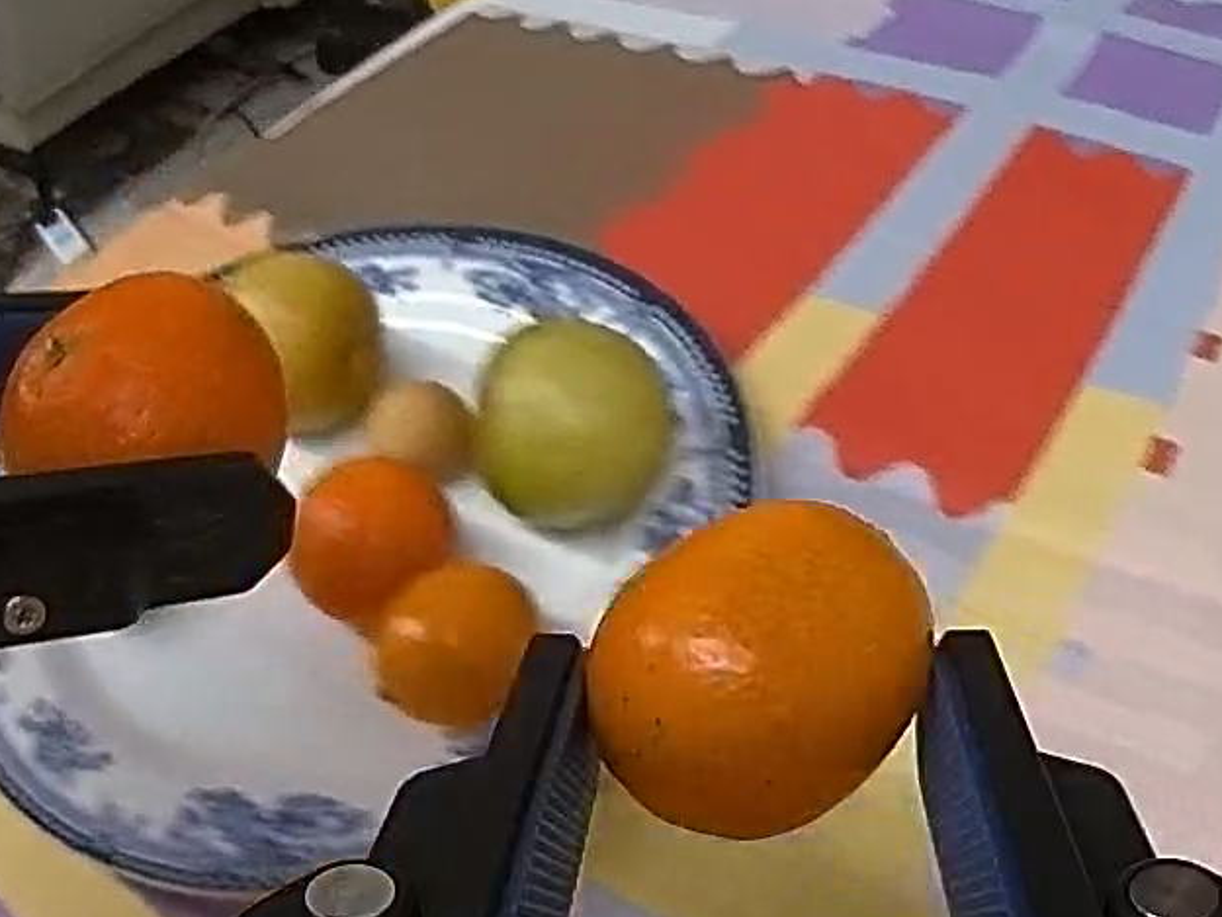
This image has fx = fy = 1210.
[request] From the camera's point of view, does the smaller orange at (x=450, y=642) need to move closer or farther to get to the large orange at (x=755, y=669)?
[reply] closer
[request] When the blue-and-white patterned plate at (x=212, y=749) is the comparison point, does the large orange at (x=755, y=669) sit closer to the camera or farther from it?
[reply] closer
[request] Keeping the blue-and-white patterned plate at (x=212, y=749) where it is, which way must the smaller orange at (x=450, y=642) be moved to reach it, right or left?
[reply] left
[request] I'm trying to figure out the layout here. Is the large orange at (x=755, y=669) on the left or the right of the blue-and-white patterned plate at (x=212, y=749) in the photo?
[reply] right
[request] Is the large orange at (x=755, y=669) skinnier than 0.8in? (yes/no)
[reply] no
